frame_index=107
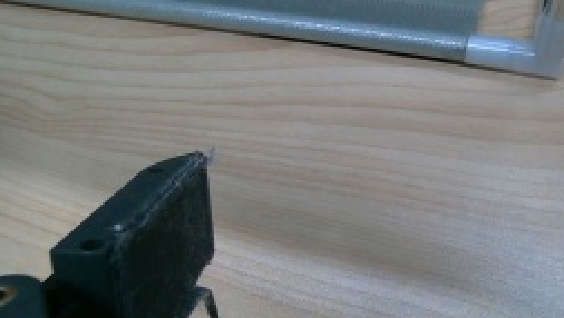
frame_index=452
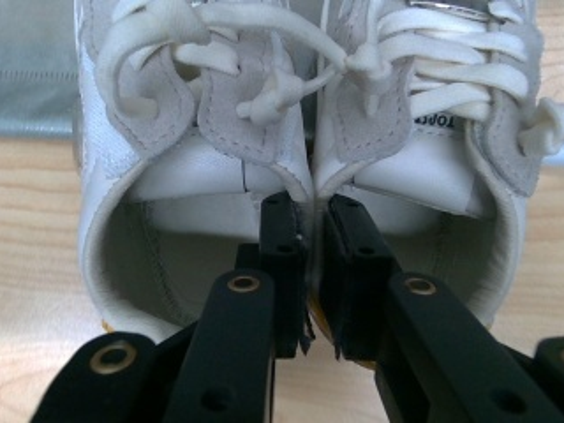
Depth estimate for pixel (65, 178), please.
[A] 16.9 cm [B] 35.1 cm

[A]

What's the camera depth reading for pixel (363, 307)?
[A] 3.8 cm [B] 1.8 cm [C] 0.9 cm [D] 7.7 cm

[D]

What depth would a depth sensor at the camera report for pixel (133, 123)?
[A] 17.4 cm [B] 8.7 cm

[B]

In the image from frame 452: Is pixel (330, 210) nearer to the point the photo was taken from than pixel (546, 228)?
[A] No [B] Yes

[B]

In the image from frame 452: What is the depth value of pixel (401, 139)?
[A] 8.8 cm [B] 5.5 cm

[A]

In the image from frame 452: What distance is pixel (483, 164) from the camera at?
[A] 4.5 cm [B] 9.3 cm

[B]

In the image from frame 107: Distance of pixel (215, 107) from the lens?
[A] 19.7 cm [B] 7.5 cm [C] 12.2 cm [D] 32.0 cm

[A]

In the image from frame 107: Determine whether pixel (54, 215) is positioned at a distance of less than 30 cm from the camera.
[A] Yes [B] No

[A]

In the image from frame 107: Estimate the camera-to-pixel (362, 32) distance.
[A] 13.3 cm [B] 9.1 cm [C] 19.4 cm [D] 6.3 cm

[C]

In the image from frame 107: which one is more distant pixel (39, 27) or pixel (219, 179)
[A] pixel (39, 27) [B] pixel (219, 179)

[A]

